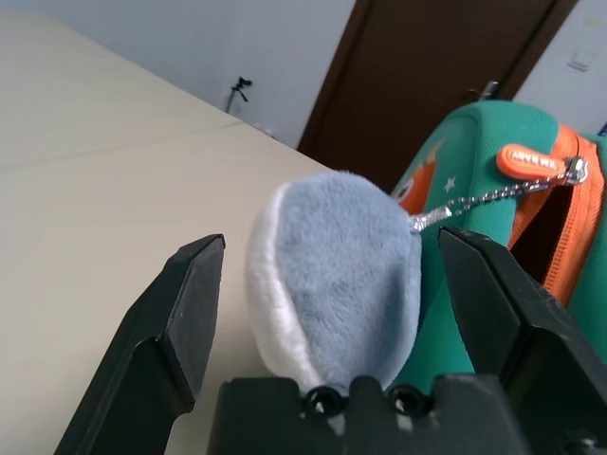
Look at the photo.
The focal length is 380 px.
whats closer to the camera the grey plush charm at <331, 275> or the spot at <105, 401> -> Looks like the spot at <105, 401>.
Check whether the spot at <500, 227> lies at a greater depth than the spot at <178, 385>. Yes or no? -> yes
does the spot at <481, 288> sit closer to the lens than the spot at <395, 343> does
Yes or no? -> yes
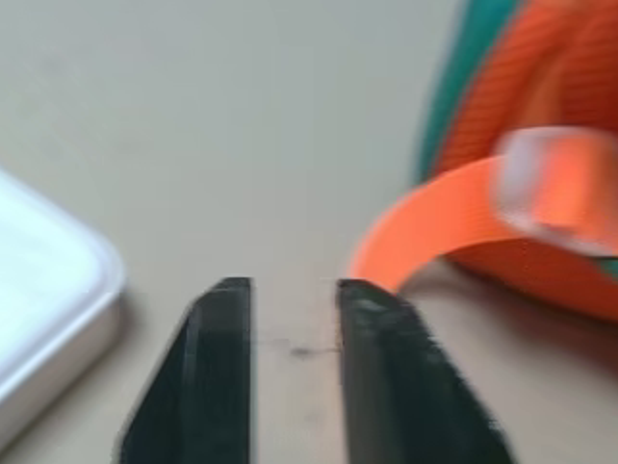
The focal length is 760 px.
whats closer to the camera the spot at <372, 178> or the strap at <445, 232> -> Looks like the strap at <445, 232>.
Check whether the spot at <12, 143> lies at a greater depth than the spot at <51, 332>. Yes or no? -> yes
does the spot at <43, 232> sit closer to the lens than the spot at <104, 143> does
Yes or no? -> yes
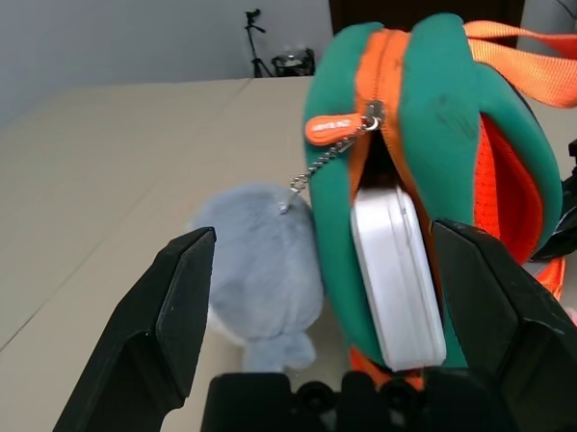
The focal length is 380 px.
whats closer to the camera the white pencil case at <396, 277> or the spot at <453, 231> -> Looks like the spot at <453, 231>.
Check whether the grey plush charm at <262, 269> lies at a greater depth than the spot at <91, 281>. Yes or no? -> no
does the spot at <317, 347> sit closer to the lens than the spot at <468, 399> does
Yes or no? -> no
